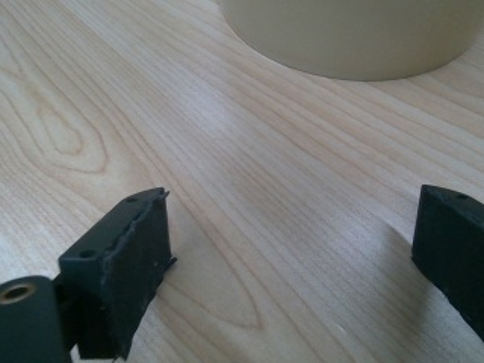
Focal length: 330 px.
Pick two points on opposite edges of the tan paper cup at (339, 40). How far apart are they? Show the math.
Actual size: about 9.8 cm
Opposite edges: (244, 40), (472, 40)
Size in pixels = 472 - 244 = 228 px
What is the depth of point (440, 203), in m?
0.078
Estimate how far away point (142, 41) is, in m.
0.152
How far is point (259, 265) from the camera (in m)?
0.101
